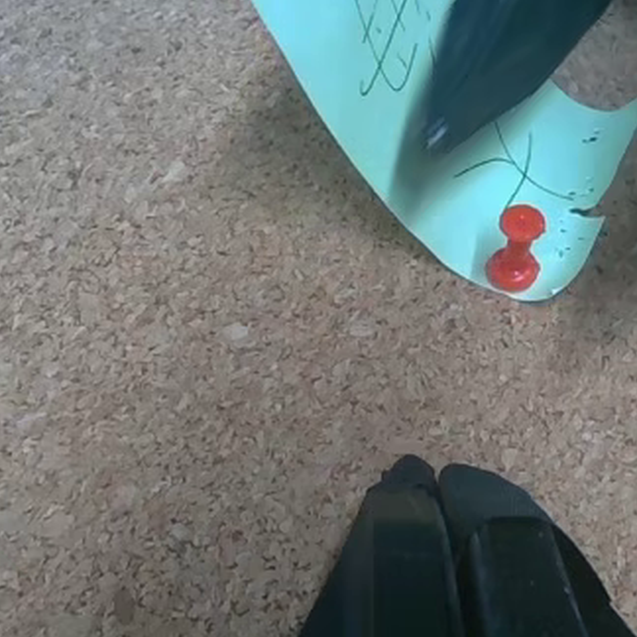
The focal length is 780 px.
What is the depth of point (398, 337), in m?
0.119
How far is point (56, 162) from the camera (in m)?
0.132
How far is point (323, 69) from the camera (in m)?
0.112
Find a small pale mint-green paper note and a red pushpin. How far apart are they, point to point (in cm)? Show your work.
Small pale mint-green paper note: pixel (354, 16), depth ≈ 11.5 cm
Red pushpin: pixel (512, 268), depth ≈ 12.2 cm
Difference in the image plane ≈ 4.4 cm
Depth difference = 12.2 - 11.5 = 0.7 cm
Total distance = √(difference in the image plane² + depth difference²) = √(4.4² + 0.7²) = 4.5 cm
